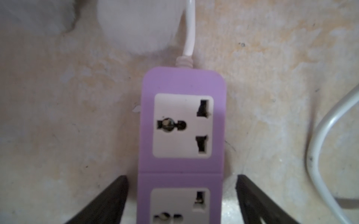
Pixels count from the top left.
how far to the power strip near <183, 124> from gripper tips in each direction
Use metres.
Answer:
I'd say 0.001 m to the right, 0.049 m up and 0.001 m back.
